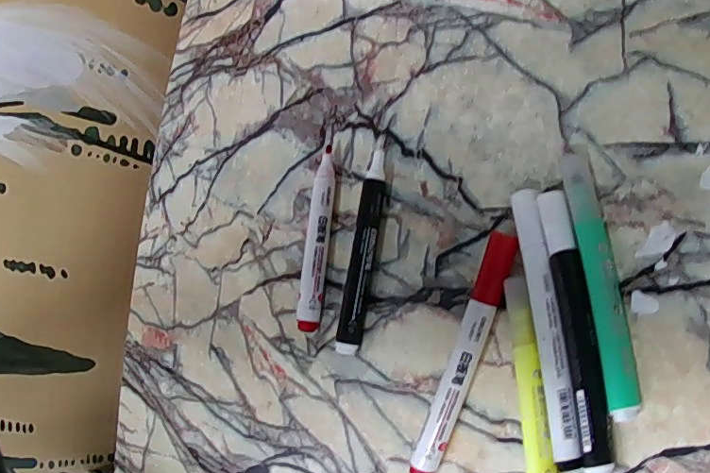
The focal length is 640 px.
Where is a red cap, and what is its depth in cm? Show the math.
Position in the image: (500, 244)
Edge pixels: (484, 303), (506, 234)
Apparent size = √((506 − 484)² + (303 − 234)²) = 72 px
Actual size ≈ 3.7 cm
Depth = focal length × actual size ÷ apparent size = 640 × 3.7 ÷ 72 = 32.9 cm
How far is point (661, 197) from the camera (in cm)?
27.4
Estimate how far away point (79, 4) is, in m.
0.69
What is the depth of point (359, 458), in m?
0.39
